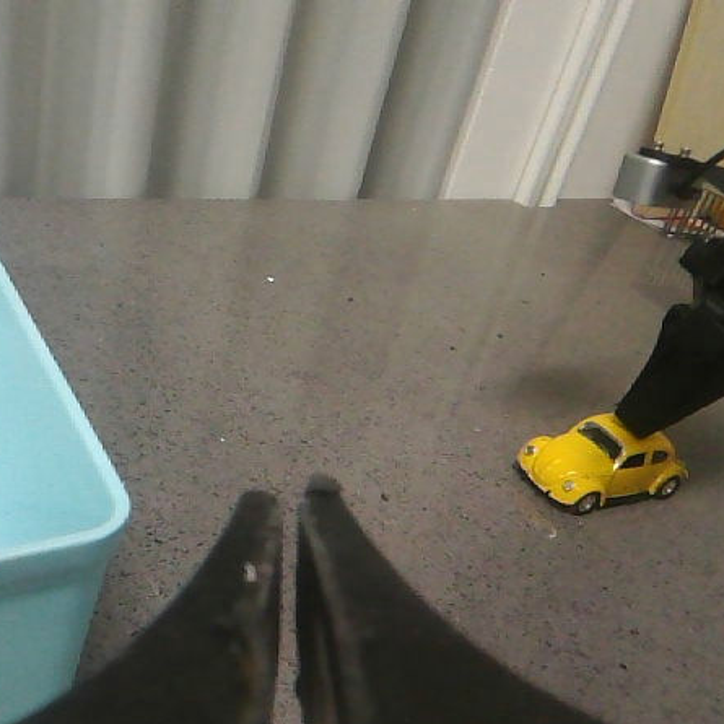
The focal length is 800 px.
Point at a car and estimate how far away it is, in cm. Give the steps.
Location: (597, 464)
Endpoints: (526, 476), (674, 449)
Size in the image = √((674 − 526)² + (476 − 449)²) = 150 px
Actual size ≈ 8.3 cm
Distance from the camera = focal length × actual size ÷ size in the image = 800 × 8.3 ÷ 150 = 44.3 cm
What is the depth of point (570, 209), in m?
1.015
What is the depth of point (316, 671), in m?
0.094
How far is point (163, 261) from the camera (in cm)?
61.0
